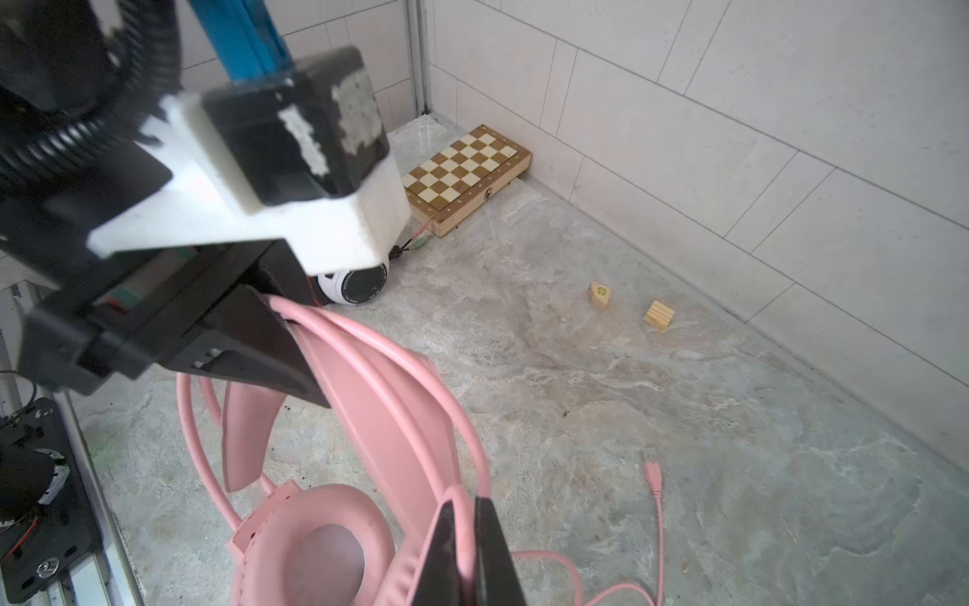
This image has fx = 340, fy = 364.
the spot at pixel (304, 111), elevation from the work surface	37cm
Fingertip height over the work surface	30cm
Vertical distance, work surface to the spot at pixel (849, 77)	25cm
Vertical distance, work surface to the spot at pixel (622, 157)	9cm
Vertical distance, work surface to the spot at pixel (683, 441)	0cm
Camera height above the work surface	41cm
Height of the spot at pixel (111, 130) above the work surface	35cm
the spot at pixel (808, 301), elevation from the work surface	6cm
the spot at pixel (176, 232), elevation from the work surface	33cm
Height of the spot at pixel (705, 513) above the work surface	0cm
